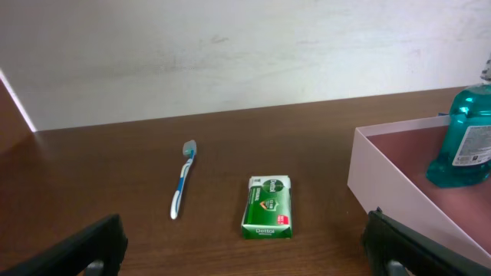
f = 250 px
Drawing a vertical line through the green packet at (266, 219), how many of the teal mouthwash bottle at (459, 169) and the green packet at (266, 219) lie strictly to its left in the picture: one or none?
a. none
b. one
a
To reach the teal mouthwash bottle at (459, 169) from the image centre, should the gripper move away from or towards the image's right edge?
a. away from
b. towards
b
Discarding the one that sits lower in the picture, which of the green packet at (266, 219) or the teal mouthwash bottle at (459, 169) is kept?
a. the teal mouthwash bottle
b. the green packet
a
